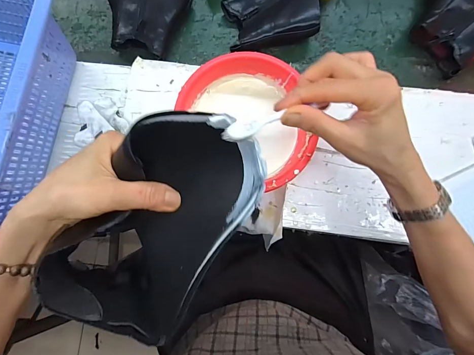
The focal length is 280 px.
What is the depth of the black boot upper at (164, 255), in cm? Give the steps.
Edge pixels: (226, 114), (90, 325)
Physical span ≈ 25.3 cm
Apparent span = √((226 - 90)² + (325 - 114)²) = 251 px
Distance = focal length × physical span / apparent span = 280 × 25.3 / 251 = 28.2 cm
